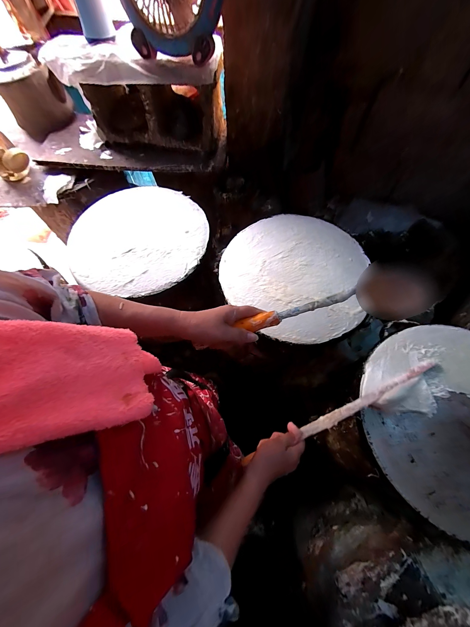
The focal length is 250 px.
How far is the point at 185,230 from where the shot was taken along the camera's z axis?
672 mm

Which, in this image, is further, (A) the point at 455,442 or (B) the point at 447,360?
(B) the point at 447,360

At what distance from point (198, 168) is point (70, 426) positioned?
0.839 metres

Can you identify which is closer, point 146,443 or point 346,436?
point 146,443

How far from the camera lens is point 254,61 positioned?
0.681 metres

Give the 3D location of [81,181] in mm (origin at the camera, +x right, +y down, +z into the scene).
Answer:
(-509, -438, 820)

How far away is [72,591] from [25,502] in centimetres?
6.0

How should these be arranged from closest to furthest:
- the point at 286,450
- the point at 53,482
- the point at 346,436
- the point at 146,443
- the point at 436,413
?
1. the point at 53,482
2. the point at 146,443
3. the point at 286,450
4. the point at 436,413
5. the point at 346,436

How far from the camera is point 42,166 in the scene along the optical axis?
82.4cm

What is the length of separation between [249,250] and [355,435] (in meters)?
0.506

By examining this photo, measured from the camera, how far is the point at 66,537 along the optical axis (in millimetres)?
151

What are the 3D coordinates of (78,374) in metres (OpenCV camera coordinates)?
(-0.125, 0.048, 0.197)

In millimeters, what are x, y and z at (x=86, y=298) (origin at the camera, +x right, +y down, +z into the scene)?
(-214, -21, 356)

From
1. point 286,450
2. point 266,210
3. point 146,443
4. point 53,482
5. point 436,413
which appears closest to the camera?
point 53,482

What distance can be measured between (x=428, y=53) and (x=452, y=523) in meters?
1.122

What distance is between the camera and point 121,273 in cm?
62.6

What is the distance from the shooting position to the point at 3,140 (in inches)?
29.85

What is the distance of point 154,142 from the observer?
32.70 inches

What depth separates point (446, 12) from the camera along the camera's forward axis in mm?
628

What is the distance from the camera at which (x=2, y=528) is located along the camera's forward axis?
12.9cm

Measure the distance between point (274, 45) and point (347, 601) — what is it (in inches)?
48.87

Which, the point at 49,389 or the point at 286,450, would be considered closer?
the point at 49,389

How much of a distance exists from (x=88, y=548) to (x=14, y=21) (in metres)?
1.512
